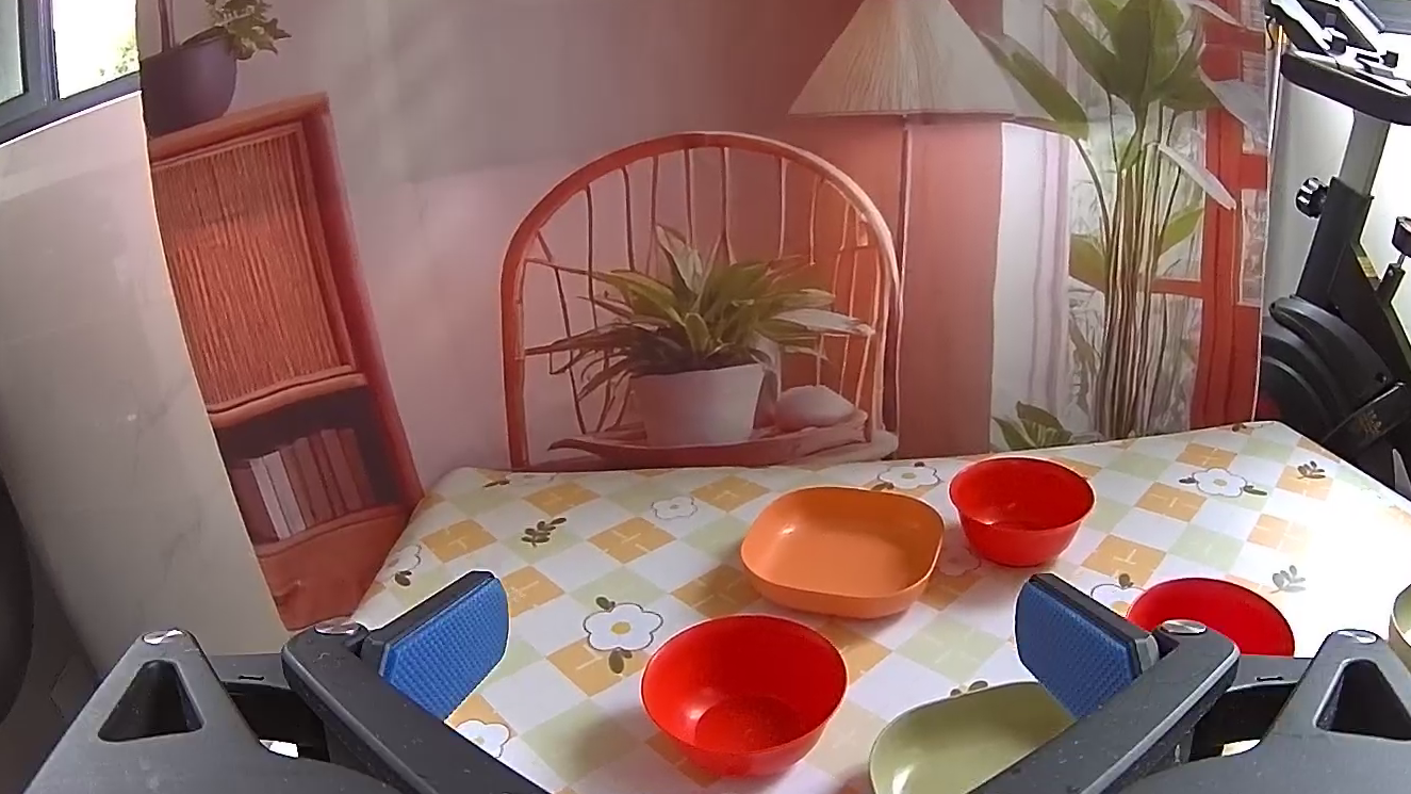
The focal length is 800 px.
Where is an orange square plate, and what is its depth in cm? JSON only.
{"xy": [847, 553], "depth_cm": 62.7}
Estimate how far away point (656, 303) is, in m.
0.794
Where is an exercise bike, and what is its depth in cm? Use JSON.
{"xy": [1338, 370], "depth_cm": 85.4}
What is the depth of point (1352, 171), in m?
0.788
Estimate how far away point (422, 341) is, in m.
0.756
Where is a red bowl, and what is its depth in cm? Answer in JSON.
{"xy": [747, 693], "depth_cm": 47.8}
